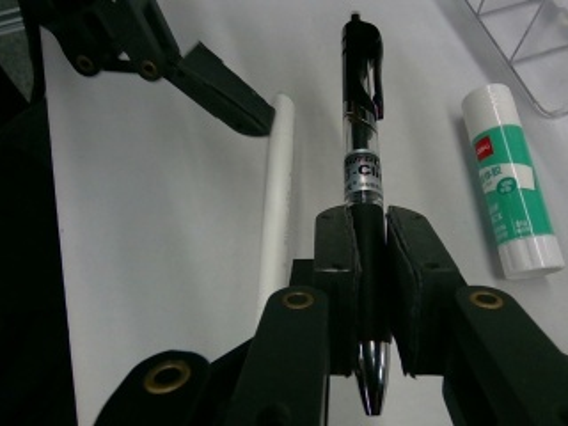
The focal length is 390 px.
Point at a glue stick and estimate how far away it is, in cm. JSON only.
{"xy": [520, 222], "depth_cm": 17.1}
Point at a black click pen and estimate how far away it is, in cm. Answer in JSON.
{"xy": [361, 38], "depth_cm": 13.7}
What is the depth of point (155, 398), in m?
0.051
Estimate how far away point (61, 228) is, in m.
0.196
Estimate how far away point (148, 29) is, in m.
0.129
